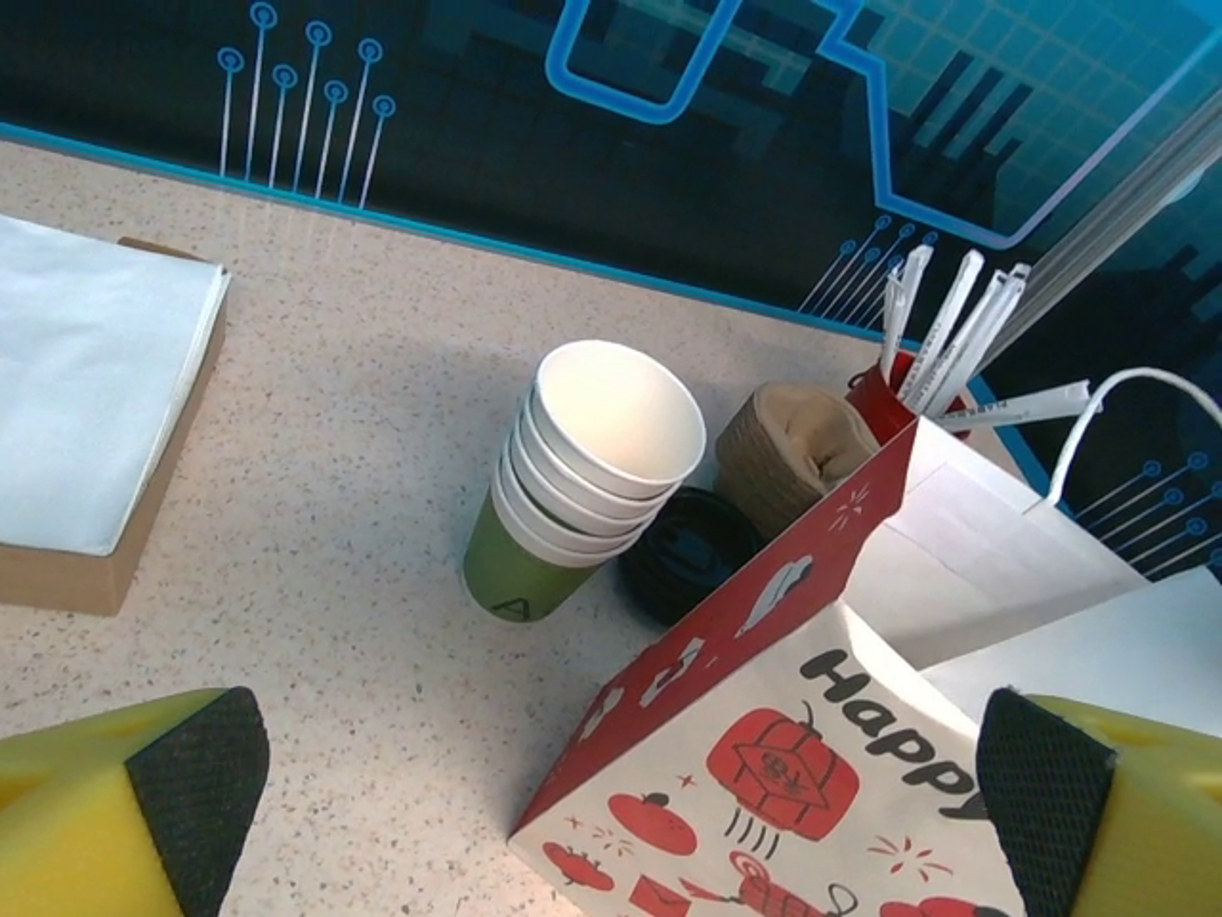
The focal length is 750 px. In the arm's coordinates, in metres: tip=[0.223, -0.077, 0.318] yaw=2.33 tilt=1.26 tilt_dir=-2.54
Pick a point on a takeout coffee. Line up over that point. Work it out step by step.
Takeout coffee: pixel (520, 570)
Spot straight below the gripper: below the picture
Error right in the picture ≈ 0.054 m
Error up in the picture ≈ 0.183 m
Picture right, in the arm's axes = (cos(yaw), sin(yaw)) = (cos(2.33), sin(2.33)) = (-0.688, 0.725)
Picture up, in the arm's axes = (-sin(yaw), cos(yaw)) = (-0.725, -0.688)
Move = error right · picture right + error up · picture up = 0.054 · (-0.688, 0.725) + 0.183 · (-0.725, -0.688) = (-0.170, -0.087) m
Goal = tip + move = (0.223, -0.077) + (-0.170, -0.087) = (0.053, -0.164) m
Length of the move = √((-0.170)² + (-0.087)²) = 0.191 m
Lined up to begin with (within 0.02 m)? 0.191 ≥ 0.02, so no
